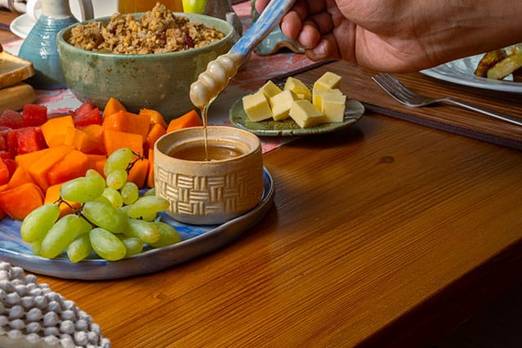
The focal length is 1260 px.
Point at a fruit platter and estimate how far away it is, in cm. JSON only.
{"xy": [64, 190], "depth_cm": 101.1}
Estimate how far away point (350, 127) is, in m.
1.247
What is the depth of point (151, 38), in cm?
126.4
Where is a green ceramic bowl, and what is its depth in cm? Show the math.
Location: (140, 72)
Endpoints: (65, 78), (230, 47)
Apparent size = sqrt((230 - 65)^2 + (78 - 47)^2) = 168 px
Actual size: about 16.7 cm
Distance = focal length * actual size / apparent size = 1260 * 16.7 / 168 = 125.2 cm
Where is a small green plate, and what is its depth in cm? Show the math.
Location: (291, 124)
Endpoints: (234, 124), (359, 118)
Apparent size = sqrt((359 - 234)^2 + (124 - 118)^2) = 125 px
Actual size: about 12.2 cm
Distance = focal length * actual size / apparent size = 1260 * 12.2 / 125 = 123.0 cm
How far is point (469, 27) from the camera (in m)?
1.215
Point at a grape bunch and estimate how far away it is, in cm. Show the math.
Location: (100, 216)
Endpoints: (20, 231), (167, 203)
Apparent size = sqrt((167 - 20)^2 + (231 - 203)^2) = 150 px
Actual size: about 11.8 cm
Distance = focal length * actual size / apparent size = 1260 * 11.8 / 150 = 99.1 cm
